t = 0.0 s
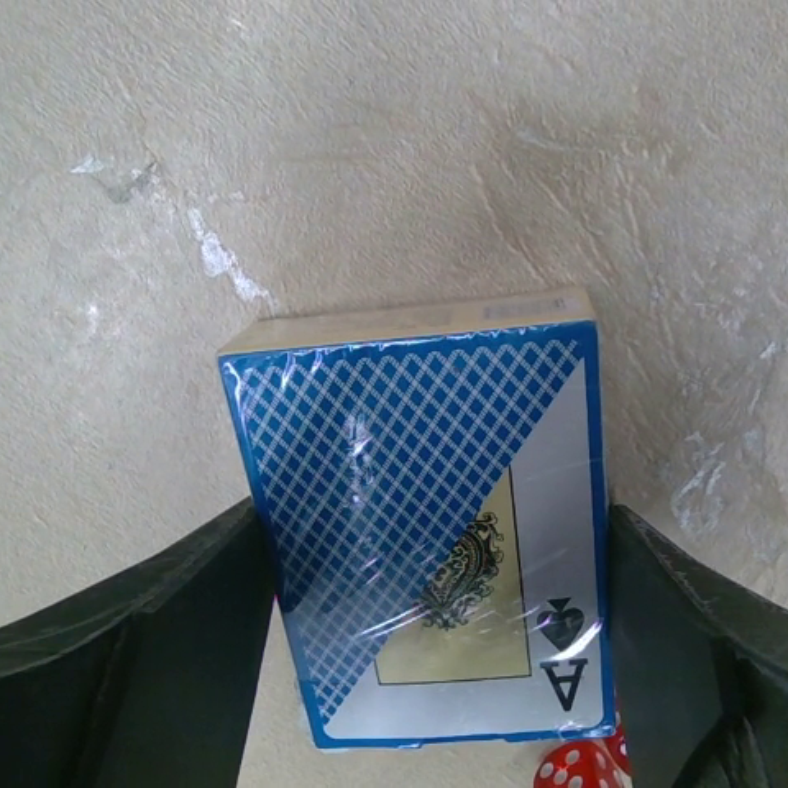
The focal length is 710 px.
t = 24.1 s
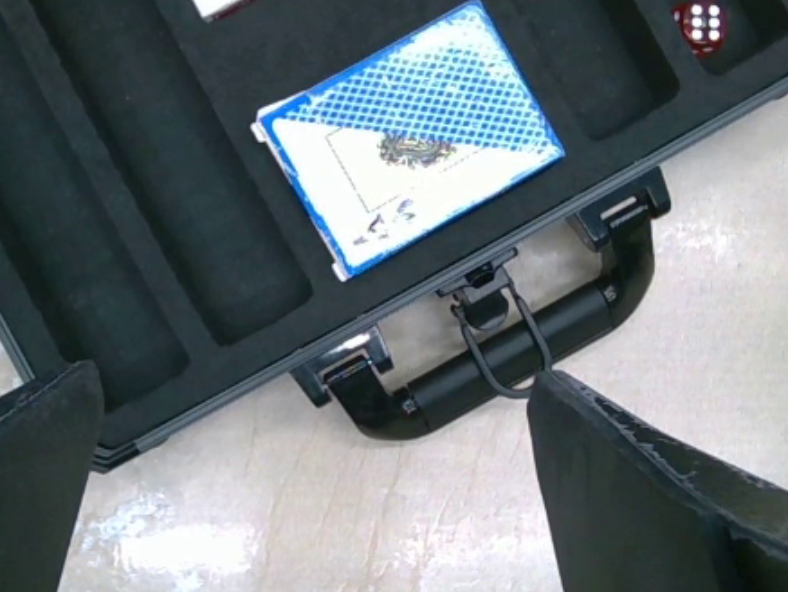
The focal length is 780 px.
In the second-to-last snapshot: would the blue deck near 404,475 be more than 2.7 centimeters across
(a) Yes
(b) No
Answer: a
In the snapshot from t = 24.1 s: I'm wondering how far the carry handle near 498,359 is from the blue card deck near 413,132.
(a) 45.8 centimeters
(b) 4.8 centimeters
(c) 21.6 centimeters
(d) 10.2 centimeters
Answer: d
